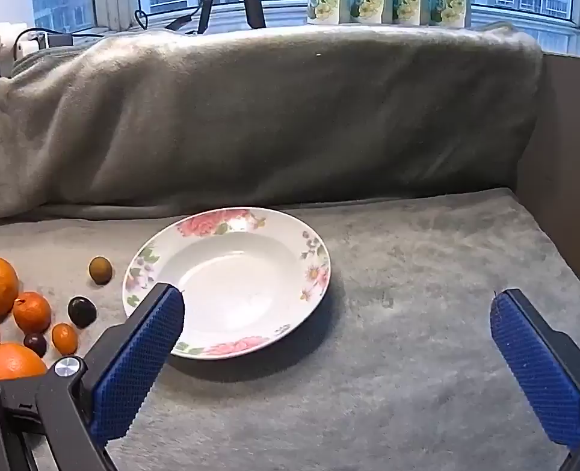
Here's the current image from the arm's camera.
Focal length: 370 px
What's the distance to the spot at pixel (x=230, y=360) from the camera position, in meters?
I'd estimate 0.268 meters.
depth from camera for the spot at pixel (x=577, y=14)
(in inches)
Around 33.4 inches.
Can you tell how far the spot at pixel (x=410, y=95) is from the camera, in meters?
0.353 meters from the camera.
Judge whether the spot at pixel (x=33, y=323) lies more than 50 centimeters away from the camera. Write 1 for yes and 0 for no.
0
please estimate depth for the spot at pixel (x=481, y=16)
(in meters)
Estimated at 0.910 meters.
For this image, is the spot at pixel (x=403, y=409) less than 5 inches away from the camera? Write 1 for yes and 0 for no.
0
